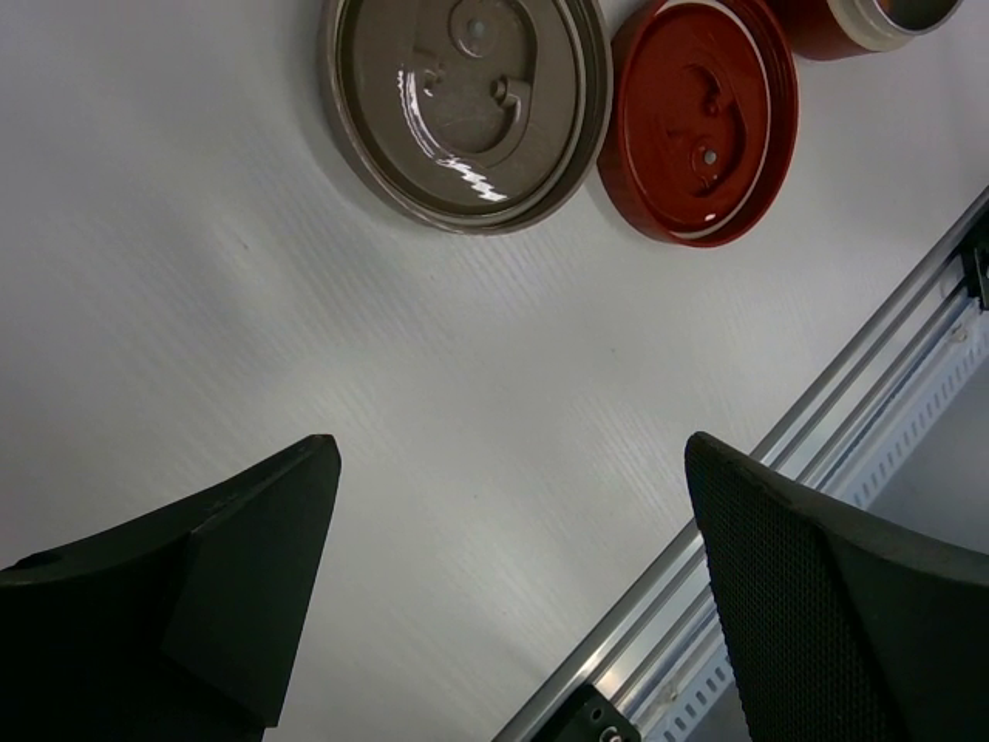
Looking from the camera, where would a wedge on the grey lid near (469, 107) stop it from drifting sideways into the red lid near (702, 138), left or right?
Right.

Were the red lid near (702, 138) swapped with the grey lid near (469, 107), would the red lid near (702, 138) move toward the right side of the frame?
No.

